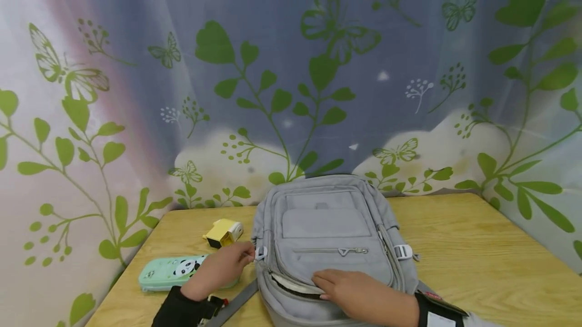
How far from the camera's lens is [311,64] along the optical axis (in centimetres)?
49.8

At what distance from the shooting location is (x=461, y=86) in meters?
0.524

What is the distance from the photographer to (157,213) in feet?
2.371

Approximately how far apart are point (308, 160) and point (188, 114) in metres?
0.345

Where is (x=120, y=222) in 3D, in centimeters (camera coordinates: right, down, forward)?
(-44.4, 17.1, 59.8)

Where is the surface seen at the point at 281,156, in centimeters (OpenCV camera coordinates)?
(-2.6, -2.2, 63.6)

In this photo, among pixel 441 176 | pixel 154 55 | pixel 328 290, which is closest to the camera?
pixel 328 290

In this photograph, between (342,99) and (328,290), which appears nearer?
(328,290)

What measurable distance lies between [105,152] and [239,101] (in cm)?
36.9

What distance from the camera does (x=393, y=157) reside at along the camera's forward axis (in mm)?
630

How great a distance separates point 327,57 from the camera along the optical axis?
0.492m

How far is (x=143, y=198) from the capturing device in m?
0.663

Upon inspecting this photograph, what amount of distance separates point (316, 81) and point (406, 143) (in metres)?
0.296

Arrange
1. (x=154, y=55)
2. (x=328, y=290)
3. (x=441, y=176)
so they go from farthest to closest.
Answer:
(x=441, y=176) > (x=154, y=55) > (x=328, y=290)

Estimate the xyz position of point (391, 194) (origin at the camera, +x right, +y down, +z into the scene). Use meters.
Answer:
(0.318, 0.110, 0.727)

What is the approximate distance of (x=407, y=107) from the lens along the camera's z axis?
0.540 meters

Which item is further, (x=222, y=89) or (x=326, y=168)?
(x=326, y=168)

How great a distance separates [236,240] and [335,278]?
1.065 feet

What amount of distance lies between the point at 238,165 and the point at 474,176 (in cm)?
69.2

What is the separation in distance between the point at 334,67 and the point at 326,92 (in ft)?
0.206

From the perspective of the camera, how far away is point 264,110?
538 millimetres

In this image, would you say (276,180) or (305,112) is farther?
(276,180)

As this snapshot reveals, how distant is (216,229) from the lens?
60.7 centimetres
